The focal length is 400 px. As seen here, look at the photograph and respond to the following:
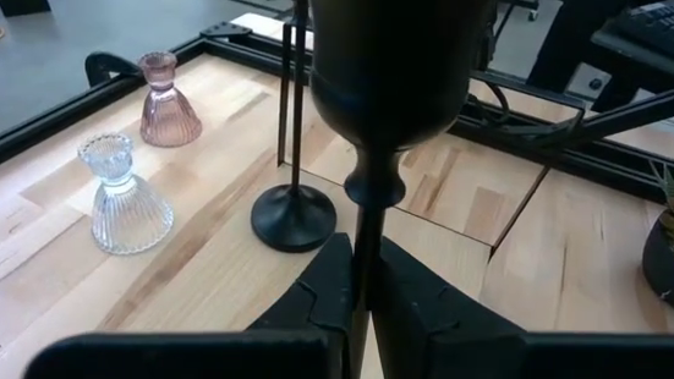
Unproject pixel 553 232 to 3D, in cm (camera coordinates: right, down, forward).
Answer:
(22.3, 4.5, 41.3)

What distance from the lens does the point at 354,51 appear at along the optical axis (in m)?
0.067

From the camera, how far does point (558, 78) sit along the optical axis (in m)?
0.755

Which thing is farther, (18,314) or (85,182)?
(85,182)

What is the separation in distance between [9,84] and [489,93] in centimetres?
267.4

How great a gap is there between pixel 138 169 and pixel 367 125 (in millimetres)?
404

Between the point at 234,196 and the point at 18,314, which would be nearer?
the point at 18,314

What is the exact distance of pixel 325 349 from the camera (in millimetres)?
36

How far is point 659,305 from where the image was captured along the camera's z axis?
361mm

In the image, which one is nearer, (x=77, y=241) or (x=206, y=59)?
(x=77, y=241)

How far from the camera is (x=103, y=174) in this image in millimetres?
302

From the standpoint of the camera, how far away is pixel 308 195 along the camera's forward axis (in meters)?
0.325

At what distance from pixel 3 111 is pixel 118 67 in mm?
2105

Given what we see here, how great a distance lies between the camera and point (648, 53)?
2.018 ft

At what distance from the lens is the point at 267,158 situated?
0.451m

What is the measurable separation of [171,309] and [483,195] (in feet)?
1.107

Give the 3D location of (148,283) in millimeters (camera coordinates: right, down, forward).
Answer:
(-155, 77, 320)
